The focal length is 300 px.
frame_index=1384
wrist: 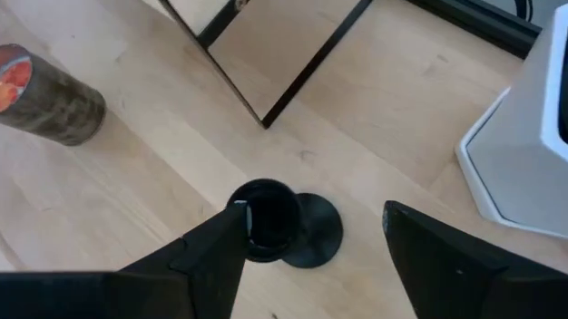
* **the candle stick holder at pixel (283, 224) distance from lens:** 11.9cm.
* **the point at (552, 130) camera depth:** 13.6cm.
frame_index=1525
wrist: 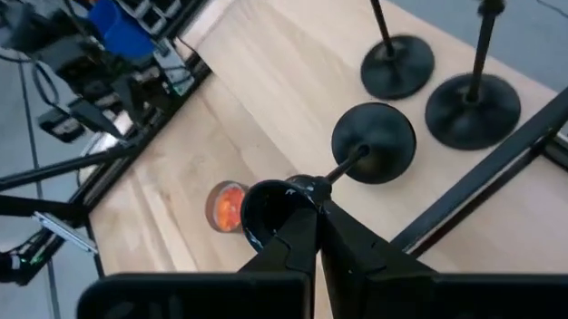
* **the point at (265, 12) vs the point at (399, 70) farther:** The point at (265, 12).
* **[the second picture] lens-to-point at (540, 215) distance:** 31.9cm.
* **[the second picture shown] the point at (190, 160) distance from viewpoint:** 60.6cm.
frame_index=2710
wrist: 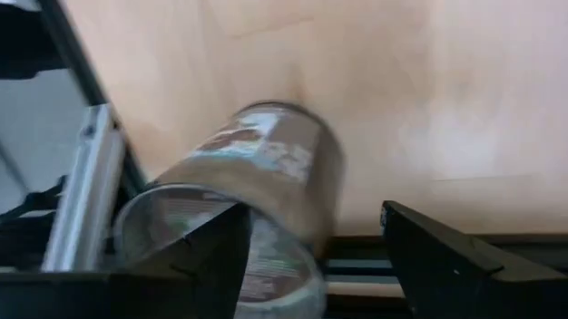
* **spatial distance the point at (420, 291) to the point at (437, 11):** 11.5cm.
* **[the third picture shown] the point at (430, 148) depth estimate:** 15.4cm.
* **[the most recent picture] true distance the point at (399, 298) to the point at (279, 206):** 14.7cm.
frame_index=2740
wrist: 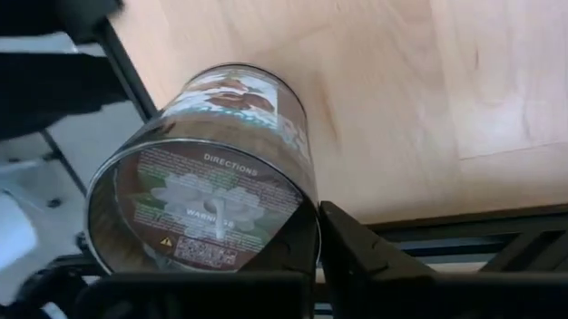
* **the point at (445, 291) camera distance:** 3.4cm.
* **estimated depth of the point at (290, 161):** 9.2cm.
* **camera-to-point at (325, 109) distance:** 18.4cm.
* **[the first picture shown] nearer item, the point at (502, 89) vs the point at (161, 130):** The point at (502, 89).
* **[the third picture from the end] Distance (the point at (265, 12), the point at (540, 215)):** 41.4cm.
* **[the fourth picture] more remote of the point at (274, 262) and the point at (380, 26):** The point at (380, 26).
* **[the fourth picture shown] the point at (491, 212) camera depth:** 17.4cm.
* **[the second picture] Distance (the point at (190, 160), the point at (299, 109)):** 35.0cm.
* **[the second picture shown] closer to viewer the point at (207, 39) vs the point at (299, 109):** The point at (299, 109).
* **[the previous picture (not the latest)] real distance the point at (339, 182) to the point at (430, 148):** 5.3cm.
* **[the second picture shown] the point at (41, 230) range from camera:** 78.8cm.
